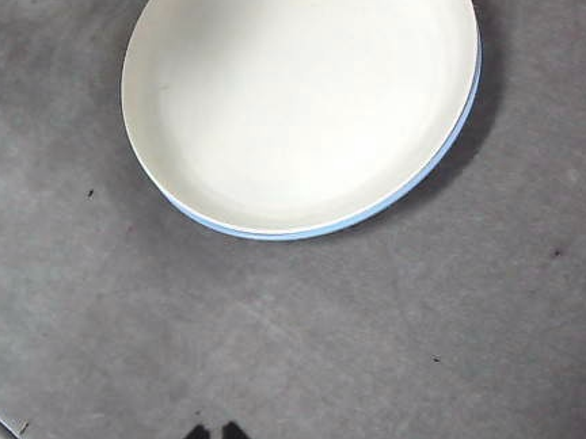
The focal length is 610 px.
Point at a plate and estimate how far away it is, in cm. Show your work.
Pixel: (300, 96)
Edges: (122, 107), (471, 107)
Apparent size = 471 - 122 = 349 px
Actual size ≈ 20.1 cm
Distance = focal length × actual size / apparent size = 610 × 20.1 / 349 = 35.1 cm
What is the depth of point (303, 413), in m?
0.325
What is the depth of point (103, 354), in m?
0.375
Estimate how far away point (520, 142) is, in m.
0.324
